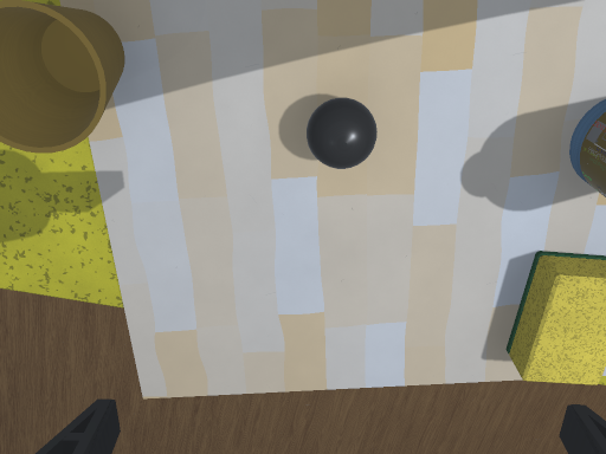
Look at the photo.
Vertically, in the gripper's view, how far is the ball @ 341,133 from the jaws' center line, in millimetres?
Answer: 7 mm up
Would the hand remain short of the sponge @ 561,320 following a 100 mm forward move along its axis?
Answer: yes
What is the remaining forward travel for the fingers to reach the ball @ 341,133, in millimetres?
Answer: 215 mm
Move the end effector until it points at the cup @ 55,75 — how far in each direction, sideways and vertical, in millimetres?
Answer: 159 mm left / 34 mm up
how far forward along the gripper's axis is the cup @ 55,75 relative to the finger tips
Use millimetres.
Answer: 248 mm
